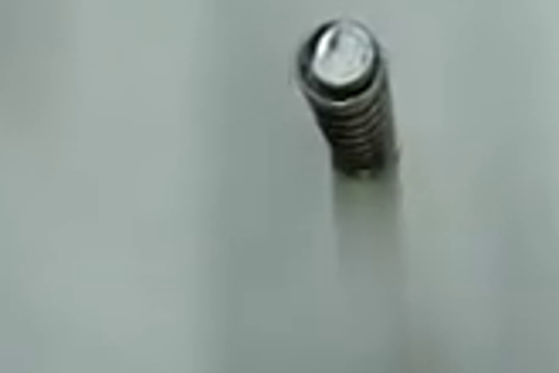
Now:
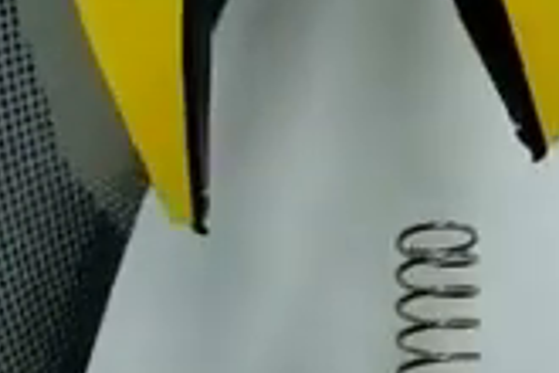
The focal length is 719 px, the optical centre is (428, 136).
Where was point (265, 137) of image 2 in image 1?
out of view
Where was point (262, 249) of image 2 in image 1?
out of view
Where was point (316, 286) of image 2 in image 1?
out of view
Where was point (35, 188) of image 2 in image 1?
out of view
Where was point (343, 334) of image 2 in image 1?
out of view
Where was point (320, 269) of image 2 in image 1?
out of view
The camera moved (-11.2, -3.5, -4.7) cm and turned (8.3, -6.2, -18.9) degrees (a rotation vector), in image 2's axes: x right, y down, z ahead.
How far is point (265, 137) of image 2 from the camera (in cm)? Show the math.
Same point in image 1: out of view, so can't triangulate
Estimated depth ≈ 24.3 cm
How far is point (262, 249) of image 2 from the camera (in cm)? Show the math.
Same point in image 1: out of view, so can't triangulate
Estimated depth ≈ 22.6 cm
